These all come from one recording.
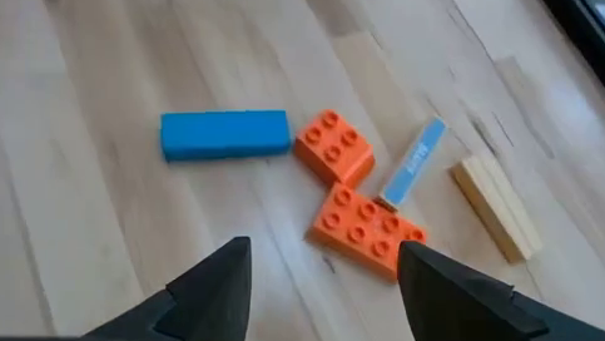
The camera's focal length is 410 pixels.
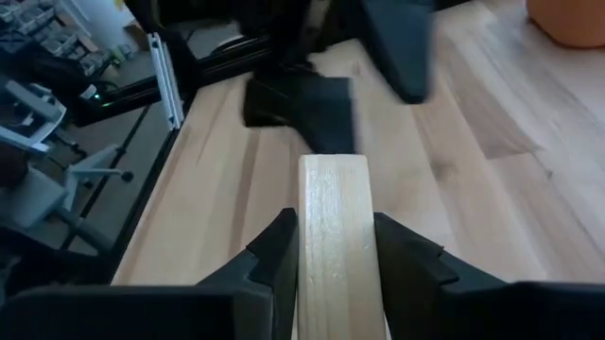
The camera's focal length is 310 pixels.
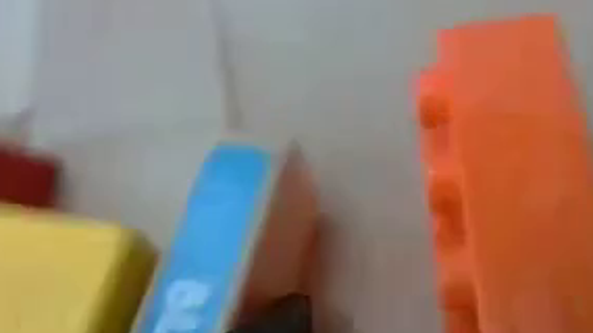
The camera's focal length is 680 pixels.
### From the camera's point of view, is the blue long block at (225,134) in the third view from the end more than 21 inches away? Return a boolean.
false

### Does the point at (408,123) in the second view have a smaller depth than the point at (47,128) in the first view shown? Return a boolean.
false

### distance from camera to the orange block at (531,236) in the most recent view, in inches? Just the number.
3.4

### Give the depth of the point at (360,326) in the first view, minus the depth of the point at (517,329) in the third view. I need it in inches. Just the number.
5.9

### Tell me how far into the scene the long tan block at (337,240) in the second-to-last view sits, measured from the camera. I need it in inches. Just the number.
3.7

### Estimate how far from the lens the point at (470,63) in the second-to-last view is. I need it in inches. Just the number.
13.3

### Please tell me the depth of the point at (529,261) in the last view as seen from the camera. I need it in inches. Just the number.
3.3

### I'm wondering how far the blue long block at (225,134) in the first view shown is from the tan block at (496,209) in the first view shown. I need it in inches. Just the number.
7.0

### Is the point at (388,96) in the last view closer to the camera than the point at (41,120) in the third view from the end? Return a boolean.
true

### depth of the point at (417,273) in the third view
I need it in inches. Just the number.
4.7

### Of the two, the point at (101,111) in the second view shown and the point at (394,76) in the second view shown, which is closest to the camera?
point at (394,76) in the second view shown

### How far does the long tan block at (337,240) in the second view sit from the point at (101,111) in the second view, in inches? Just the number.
25.8

